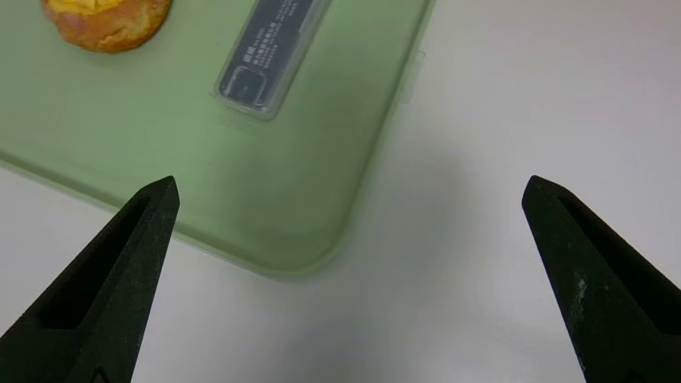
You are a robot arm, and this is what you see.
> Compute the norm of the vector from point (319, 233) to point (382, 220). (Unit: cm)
3.3 cm
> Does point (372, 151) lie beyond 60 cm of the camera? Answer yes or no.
no
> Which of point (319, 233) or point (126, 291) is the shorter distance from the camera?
point (126, 291)
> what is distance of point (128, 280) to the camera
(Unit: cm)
8.3 cm
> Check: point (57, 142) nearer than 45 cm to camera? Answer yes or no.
yes
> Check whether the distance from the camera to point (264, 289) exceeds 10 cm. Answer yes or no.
yes
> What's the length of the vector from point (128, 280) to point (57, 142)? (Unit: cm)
22.9 cm
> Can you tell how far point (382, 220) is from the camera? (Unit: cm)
23.4 cm
